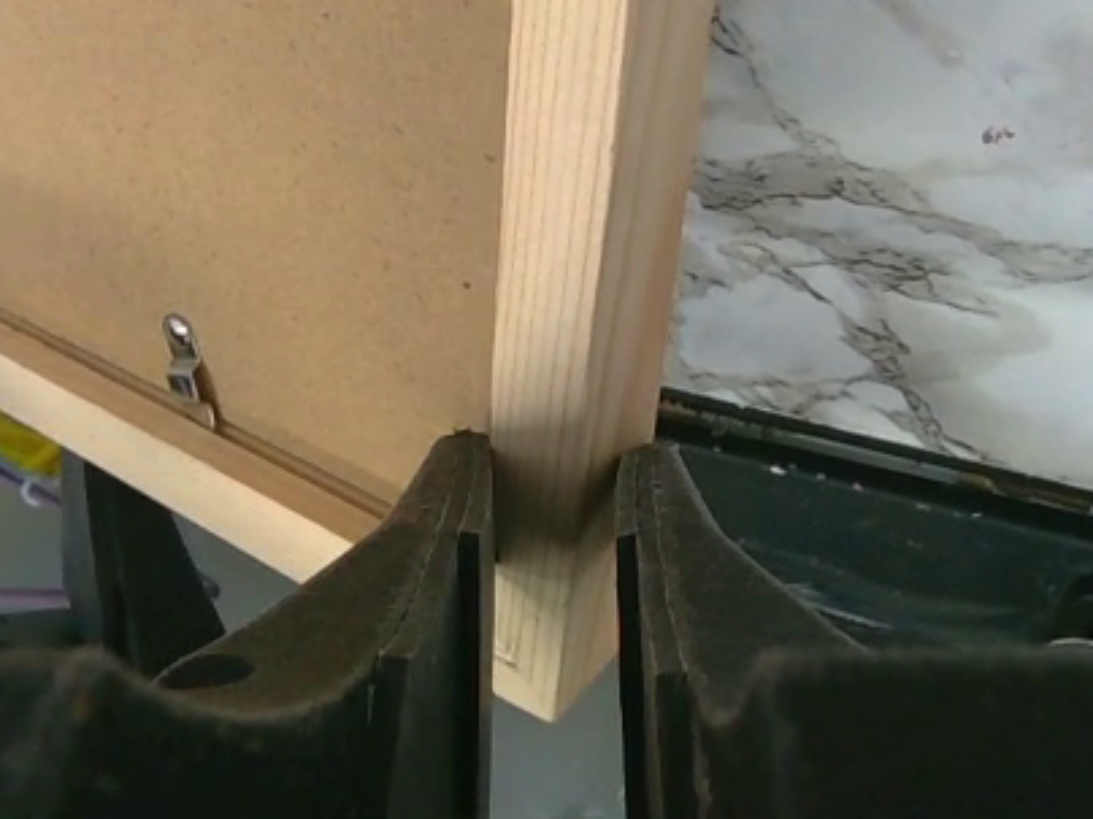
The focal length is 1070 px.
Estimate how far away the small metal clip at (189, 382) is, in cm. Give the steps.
True span: about 2.0 cm
Endpoints: (168, 318), (204, 425)
Apparent span = sqrt((204 - 168)^2 + (425 - 318)^2) = 113 px
Distance = focal length * true span / apparent span = 1070 * 2.0 / 113 = 18.9 cm
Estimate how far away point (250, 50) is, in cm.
15.4
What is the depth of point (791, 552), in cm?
37.3
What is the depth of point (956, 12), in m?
0.24
